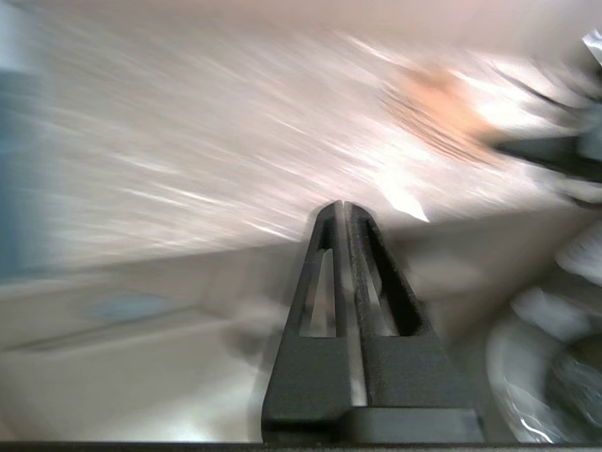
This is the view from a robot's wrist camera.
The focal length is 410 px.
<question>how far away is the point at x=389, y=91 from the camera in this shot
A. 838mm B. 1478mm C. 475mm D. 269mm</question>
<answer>A</answer>
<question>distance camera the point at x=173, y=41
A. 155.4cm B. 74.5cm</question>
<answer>B</answer>
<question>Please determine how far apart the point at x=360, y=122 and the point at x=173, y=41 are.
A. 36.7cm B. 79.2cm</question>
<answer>A</answer>
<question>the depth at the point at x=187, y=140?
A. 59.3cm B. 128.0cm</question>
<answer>A</answer>
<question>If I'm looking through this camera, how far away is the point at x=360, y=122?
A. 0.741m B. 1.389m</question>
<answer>A</answer>
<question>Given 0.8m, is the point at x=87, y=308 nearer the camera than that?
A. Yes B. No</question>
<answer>A</answer>
